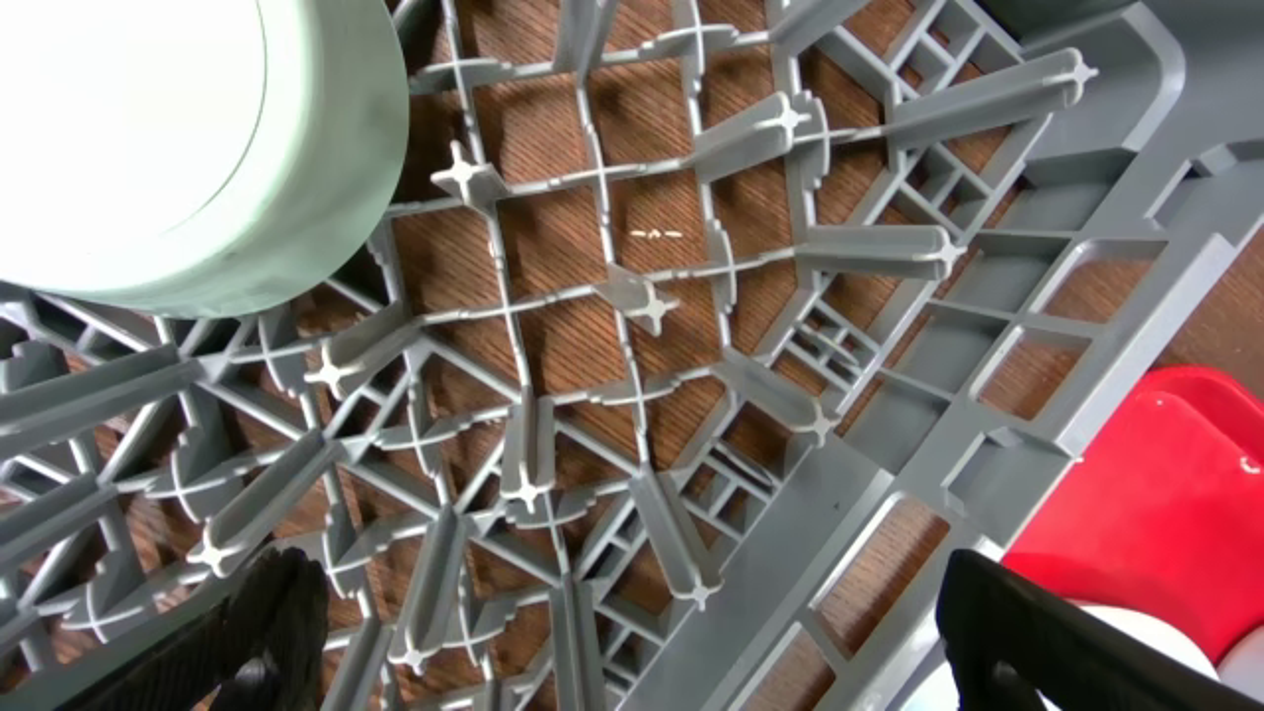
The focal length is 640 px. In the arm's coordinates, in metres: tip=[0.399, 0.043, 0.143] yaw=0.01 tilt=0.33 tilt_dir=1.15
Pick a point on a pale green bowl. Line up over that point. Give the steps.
Pale green bowl: pixel (180, 139)
Where the gripper would land: (574, 390)
Offset right in the image ≈ -0.083 m
Offset up in the image ≈ 0.071 m
Image right, in the arm's axes = (cos(yaw), sin(yaw)) = (cos(0.01), sin(0.01)) = (1.000, 0.010)
Image up, in the arm's axes = (-sin(yaw), cos(yaw)) = (-0.010, 1.000)
Move = offset right × image right + offset up × image up = -0.083 × (1.000, 0.010) + 0.071 × (-0.010, 1.000) = (-0.084, 0.070) m
New position = tip + move = (0.399, 0.043) + (-0.084, 0.070) = (0.315, 0.113) m
Distance to move = √((-0.084)² + 0.070²) = 0.109 m
Lined up already (within 0.02 m)? 0.109 ≥ 0.02, so no
